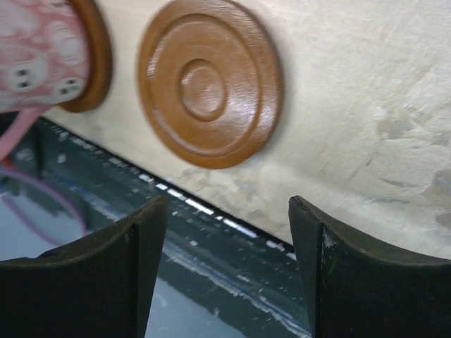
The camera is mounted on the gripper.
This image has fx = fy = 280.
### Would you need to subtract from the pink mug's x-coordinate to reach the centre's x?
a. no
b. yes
a

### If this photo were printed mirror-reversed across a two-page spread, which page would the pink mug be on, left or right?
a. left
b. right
b

